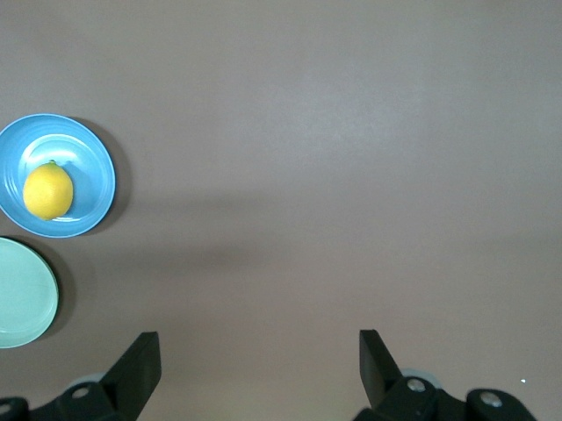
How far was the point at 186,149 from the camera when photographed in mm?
554

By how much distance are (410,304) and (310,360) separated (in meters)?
0.21

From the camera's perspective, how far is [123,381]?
0.11 metres

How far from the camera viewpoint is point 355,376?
2.041ft

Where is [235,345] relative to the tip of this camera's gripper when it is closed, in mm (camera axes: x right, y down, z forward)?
(-75, 180, 446)

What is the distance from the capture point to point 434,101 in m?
0.55

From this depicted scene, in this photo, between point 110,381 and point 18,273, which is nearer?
point 110,381

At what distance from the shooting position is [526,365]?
623 mm

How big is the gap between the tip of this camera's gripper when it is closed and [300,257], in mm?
424

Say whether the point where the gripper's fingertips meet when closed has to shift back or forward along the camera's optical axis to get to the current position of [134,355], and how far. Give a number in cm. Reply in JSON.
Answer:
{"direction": "back", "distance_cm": 3.9}

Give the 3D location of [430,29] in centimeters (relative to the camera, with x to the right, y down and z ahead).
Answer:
(23.2, -28.7, 52.9)

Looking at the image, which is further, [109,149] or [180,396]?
[180,396]

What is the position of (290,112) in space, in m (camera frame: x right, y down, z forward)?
(0.011, -0.160, 0.546)

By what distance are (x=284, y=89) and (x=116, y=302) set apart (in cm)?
46.5

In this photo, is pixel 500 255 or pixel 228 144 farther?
pixel 500 255

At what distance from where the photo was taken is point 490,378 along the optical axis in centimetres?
62.7

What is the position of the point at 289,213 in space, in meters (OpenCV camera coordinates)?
(0.010, 0.003, 0.572)

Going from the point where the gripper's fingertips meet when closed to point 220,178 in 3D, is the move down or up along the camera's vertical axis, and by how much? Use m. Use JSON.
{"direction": "up", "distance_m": 0.115}

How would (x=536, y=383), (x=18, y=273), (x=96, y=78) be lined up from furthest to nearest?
(x=536, y=383), (x=18, y=273), (x=96, y=78)

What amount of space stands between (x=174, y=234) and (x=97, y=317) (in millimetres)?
211

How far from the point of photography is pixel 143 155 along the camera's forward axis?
555 mm

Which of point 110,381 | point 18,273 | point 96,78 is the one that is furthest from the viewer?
point 18,273

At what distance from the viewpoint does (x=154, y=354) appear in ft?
0.47

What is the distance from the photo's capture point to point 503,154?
1.842ft

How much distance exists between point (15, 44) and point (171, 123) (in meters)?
0.27

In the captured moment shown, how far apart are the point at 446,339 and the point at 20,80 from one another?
843 millimetres

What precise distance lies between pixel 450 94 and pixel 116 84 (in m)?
0.54
